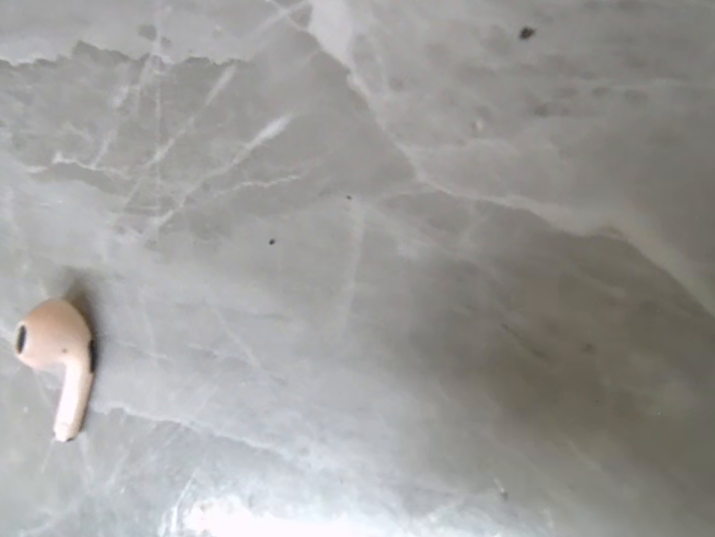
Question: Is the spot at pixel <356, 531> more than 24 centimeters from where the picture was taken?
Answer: no

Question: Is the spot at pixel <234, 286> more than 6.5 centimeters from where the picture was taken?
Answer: yes

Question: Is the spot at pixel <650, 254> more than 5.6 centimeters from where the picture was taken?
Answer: yes

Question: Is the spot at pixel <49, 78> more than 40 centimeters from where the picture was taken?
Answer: no

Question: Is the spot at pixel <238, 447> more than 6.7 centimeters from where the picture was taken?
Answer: yes

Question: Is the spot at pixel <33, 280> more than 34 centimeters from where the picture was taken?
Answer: no

